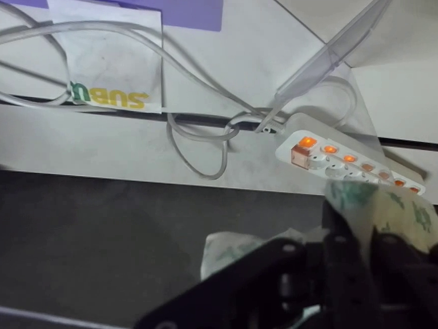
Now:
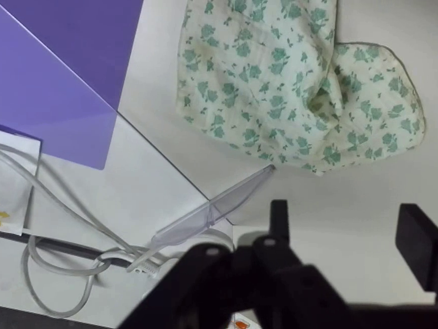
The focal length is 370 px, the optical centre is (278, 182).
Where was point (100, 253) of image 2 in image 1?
[229, 120]
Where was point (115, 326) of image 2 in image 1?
[252, 186]
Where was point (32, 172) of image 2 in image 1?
[159, 46]
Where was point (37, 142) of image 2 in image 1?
[158, 14]
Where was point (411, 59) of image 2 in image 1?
out of view
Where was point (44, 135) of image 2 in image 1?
[162, 5]
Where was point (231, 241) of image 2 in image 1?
[351, 87]
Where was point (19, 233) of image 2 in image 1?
[159, 112]
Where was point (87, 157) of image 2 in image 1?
[204, 20]
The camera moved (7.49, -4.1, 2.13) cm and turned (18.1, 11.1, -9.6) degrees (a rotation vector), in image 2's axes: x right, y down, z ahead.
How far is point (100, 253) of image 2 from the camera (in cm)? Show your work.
In image 1: (229, 120)
Lens distortion: small
Without the rotation = (229, 120) rotated by (-18.1, -11.1, 9.6) degrees = (155, 224)
Shift in x = 155 - 100 = 55 px
Pixels from centre = 155 - 278 = -123 px
Depth = (focal length * move right - pixels from centre * move ahead) / shift = (370 * 7.49 - (-123) * 2.13) / 55 = (2771.3 - (-261.99)) / 55 = 3033.29 / 55 = 55.2 cm
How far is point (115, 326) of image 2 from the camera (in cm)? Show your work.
In image 1: (252, 186)
Lens distortion: small
Without the rotation = (252, 186) rotated by (-18.1, -11.1, 9.6) degrees = (163, 298)
Shift in x = 163 - 115 = 48 px
Pixels from centre = 163 - 278 = -115 px
Depth = (focal length * move right - pixels from centre * move ahead) / shift = (370 * 7.49 - (-115) * 2.13) / 48 = (2771.3 - (-244.95)) / 48 = 3016.25 / 48 = 62.8 cm
